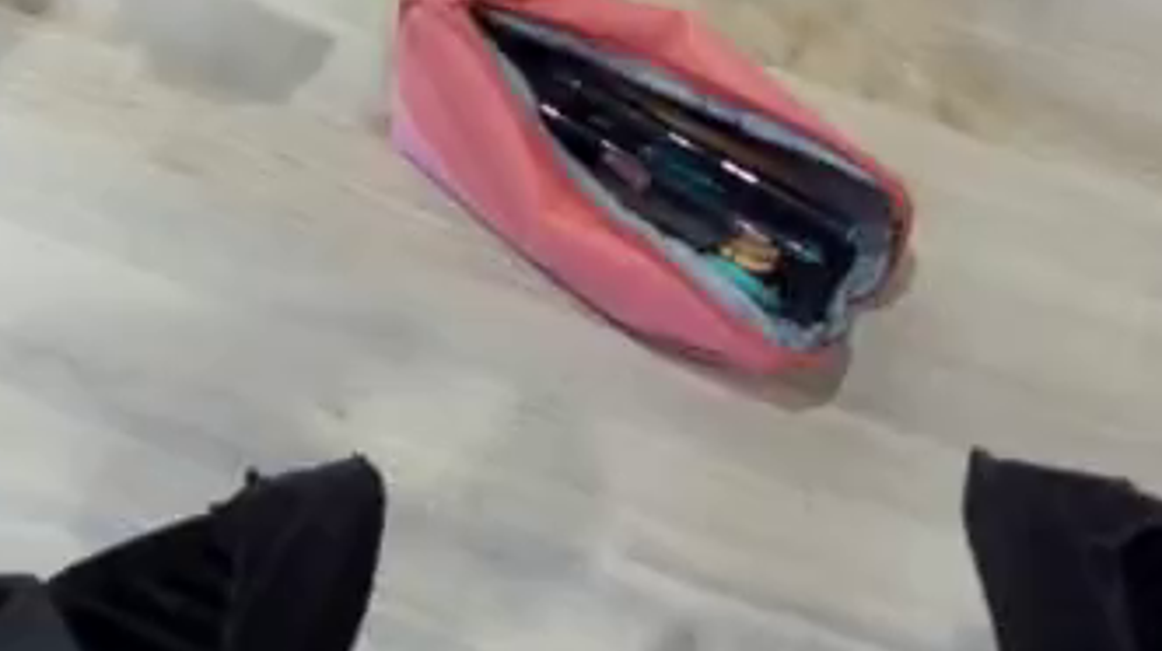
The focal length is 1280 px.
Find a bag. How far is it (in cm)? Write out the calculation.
Position in the image: (645, 152)
Endpoints: (543, 276), (733, 52)
Span in the image = sqrt((733 - 543)^2 + (276 - 52)^2) = 294 px
Physical span: about 11.7 cm
Depth = focal length * physical span / span in the image = 1280 * 11.7 / 294 = 50.9 cm
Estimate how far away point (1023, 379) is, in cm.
53.9
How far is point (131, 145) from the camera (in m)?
0.568
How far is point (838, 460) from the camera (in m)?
0.533
